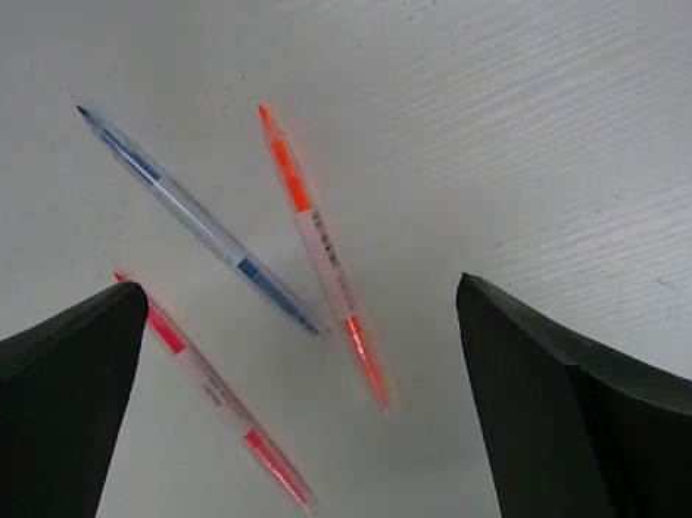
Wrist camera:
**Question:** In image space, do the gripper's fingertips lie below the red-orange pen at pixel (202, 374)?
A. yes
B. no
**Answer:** B

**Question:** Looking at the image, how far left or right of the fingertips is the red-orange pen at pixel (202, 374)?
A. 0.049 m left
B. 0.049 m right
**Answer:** A

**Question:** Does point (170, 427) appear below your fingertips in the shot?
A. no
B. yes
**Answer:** B

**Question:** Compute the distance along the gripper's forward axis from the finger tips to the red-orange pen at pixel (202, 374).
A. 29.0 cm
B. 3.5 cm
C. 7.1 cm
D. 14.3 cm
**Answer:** B

